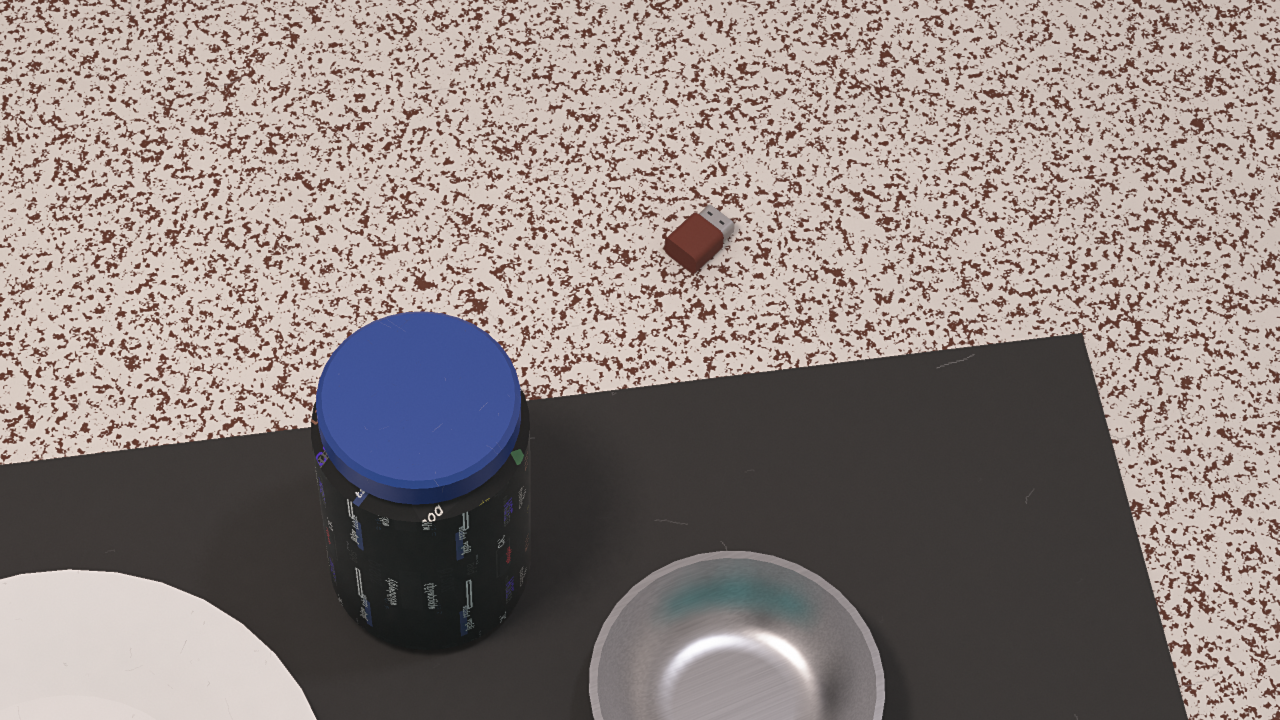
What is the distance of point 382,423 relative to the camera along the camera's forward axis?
3.169 ft

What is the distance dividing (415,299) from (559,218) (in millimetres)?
69

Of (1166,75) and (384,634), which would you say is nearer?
(384,634)

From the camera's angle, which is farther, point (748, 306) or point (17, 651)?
point (748, 306)

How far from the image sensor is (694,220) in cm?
115.0

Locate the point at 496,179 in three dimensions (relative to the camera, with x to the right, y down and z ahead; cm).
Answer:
(-5.8, -7.3, 117.2)

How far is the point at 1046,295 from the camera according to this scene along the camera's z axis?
1152mm

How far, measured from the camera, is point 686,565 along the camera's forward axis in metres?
1.06

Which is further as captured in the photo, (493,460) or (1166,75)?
(1166,75)

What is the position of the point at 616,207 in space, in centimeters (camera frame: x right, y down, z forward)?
(-0.9, -6.2, 116.7)

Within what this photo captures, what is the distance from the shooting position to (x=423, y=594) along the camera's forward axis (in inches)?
40.06

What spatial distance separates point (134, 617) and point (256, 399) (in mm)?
109

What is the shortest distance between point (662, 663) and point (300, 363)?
191 millimetres

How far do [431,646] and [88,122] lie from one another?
0.28 meters

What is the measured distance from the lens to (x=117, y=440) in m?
1.11

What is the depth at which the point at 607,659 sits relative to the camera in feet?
3.41

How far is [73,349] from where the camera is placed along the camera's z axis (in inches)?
44.32
